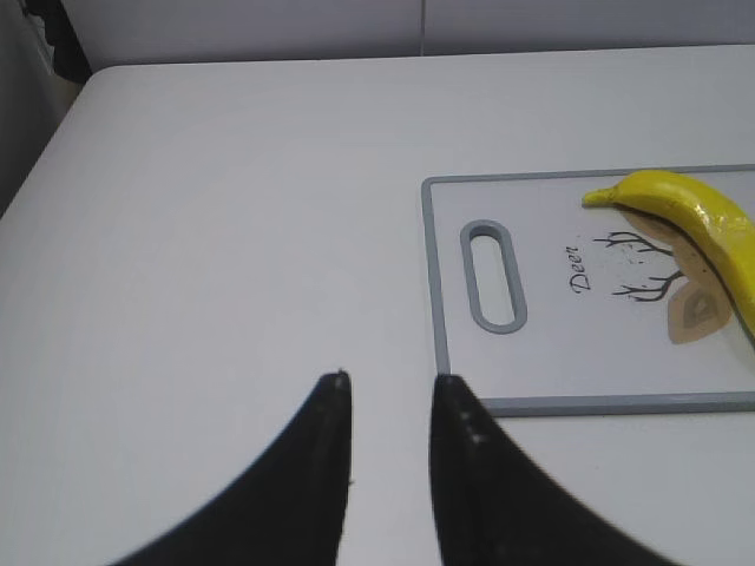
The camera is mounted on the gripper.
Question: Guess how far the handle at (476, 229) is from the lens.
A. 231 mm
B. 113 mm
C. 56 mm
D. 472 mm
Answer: D. 472 mm

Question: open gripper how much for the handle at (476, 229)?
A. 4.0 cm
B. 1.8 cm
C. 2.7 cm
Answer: A. 4.0 cm

